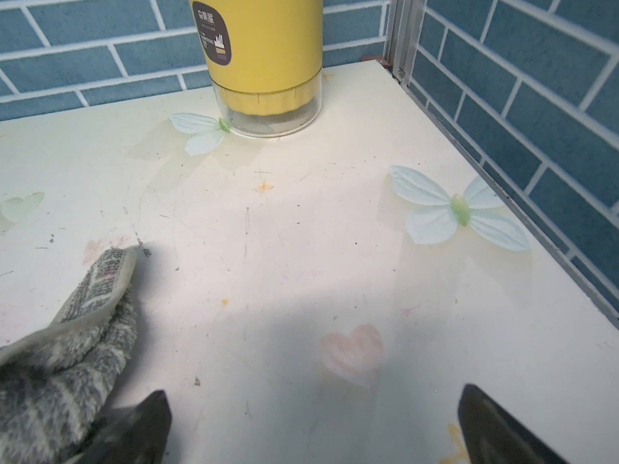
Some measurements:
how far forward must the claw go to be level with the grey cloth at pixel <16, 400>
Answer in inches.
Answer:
0.6 in ahead.
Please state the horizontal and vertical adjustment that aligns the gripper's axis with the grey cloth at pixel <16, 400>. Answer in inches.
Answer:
It's 4.7 in left and 1.0 in down.
